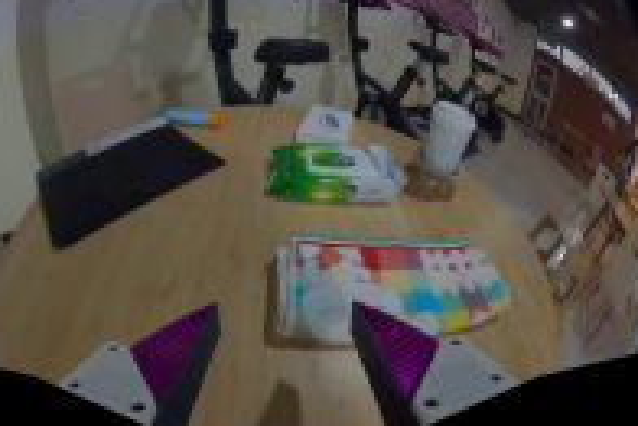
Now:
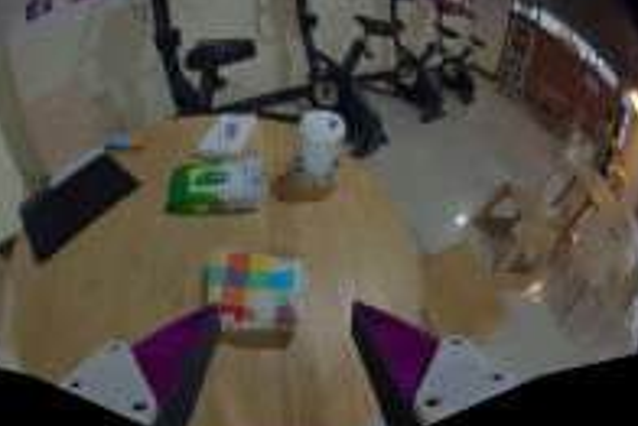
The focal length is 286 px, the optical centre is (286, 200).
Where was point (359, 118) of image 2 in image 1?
hidden
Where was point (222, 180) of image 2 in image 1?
[349, 163]
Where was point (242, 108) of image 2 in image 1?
hidden
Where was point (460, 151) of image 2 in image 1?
[495, 187]
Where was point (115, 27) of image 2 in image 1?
[163, 22]
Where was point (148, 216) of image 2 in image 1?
[243, 198]
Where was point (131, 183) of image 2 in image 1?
[211, 160]
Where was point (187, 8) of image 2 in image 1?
[240, 15]
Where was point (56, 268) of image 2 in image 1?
[88, 256]
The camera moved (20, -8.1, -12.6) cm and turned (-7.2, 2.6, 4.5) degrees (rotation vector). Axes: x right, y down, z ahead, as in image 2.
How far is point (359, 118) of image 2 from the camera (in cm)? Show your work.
In image 1: hidden, so can't triangulate
Depth by eye ≈ 201.3 cm
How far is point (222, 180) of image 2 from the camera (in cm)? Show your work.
In image 1: (349, 163)
Lens distortion: small
With the camera's turn undone = (349, 163) rotated by (7.2, -2.6, -4.5) degrees = (332, 122)
Disparity in x = 332 - 222 = 110 px
Pixels from centre = 332 - 286 = 46 px
Depth = (focal length × move right - pixels from centre × move ahead) / disparity = (286 × 20 - 46 × (-12.6)) / 110 = (5720 - (-579.6)) / 110 = 6299.6 / 110 = 57.3 cm
